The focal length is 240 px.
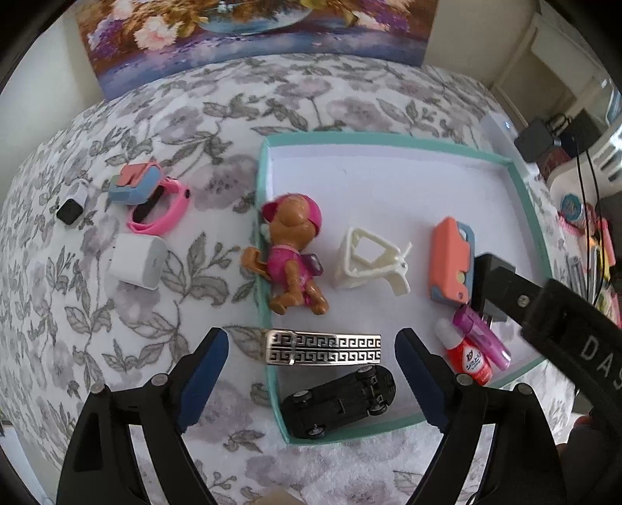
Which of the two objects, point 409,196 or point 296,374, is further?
point 409,196

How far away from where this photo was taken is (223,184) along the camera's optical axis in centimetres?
19.9

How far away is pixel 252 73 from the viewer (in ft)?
0.812

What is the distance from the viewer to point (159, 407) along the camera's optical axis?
0.183 feet

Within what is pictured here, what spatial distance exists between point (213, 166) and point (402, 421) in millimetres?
269

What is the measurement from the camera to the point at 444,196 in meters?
0.204

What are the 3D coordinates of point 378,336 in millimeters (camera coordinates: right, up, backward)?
(46, -47, -153)

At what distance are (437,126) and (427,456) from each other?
1.201ft

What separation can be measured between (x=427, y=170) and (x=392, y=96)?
12.9cm

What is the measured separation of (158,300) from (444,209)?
10.77 inches

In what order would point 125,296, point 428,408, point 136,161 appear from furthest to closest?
point 136,161 > point 125,296 > point 428,408

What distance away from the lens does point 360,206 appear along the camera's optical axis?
0.195 meters

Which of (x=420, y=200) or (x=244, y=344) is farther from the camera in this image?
(x=420, y=200)

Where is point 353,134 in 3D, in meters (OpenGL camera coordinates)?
(0.038, 0.115, -0.183)

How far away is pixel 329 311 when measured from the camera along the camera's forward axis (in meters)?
0.173

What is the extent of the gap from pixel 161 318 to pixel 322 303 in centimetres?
13.3

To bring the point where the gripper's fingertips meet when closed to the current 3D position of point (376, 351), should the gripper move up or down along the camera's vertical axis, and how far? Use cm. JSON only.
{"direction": "down", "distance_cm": 2.2}

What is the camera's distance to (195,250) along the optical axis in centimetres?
18.3

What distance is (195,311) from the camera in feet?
0.560

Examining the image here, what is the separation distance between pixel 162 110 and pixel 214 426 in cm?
37.2

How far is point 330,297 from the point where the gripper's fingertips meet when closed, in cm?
4.9

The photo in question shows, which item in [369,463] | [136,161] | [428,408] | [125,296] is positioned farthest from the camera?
[136,161]

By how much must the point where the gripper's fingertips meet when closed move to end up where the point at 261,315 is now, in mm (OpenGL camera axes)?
(-30, 5, -14)

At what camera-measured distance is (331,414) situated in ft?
0.433

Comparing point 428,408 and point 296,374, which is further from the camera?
point 296,374

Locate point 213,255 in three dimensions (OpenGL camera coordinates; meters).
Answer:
(-0.078, 0.009, -0.183)

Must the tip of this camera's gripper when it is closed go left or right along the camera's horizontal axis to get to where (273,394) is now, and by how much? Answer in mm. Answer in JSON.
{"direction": "left", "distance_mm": 22}
